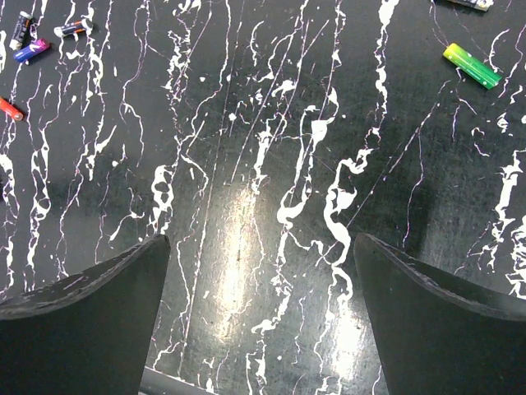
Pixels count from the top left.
### Say whether the arm needs to shift left or right to align with the purple battery at <37, 47>.
left

### How far forward until the jaws are level with the orange-red battery at <6, 107>, in inches? Digits only.
9.3

### How much space is there between your fingertips and the green battery at <486, 77>, in inches? Digits only.
8.3

### i need the depth for the purple battery at <37, 47>
In inches, please. Digits only.
13.7

### Could you tell me how far to the left or right the orange-red battery at <6, 107> is from the fingers, in inches?
11.6 to the left

